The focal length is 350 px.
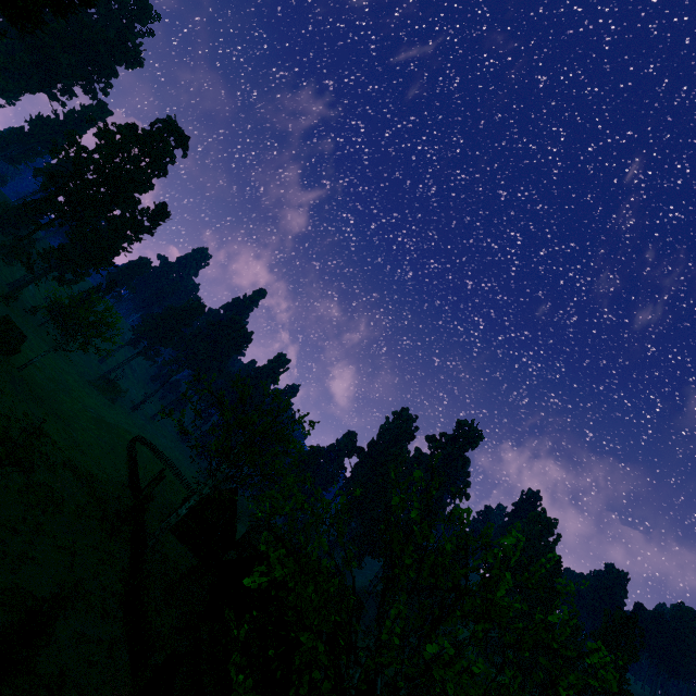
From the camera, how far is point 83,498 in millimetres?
26250

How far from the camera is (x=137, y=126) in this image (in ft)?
207

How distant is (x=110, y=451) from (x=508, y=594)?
268 feet

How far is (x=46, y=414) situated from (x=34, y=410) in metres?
2.09

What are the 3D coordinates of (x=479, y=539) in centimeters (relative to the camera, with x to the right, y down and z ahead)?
(401, 587, 1065)

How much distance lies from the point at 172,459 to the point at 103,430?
1298 inches

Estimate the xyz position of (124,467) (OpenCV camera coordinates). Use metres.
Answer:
(-27.45, 14.63, 42.75)

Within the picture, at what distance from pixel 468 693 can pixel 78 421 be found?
50.5 meters

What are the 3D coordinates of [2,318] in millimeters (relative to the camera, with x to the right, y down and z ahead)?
(-32432, -2809, 32688)

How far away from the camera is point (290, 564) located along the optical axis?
21.8ft

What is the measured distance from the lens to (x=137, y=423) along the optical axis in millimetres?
78312

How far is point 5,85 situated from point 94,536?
3994 inches

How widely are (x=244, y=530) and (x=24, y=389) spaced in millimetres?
58757

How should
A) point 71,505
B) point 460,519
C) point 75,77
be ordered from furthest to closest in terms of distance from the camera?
point 75,77 → point 71,505 → point 460,519

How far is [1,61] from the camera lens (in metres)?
71.9

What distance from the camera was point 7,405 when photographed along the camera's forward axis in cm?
2747

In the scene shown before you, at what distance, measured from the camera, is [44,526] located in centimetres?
2103

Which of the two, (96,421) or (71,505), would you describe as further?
(96,421)

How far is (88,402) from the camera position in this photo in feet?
184

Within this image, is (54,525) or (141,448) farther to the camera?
(141,448)

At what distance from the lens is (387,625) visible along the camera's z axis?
6.54 meters

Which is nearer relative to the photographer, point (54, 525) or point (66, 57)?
point (54, 525)

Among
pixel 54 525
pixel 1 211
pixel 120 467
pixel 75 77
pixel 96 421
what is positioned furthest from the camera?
pixel 75 77
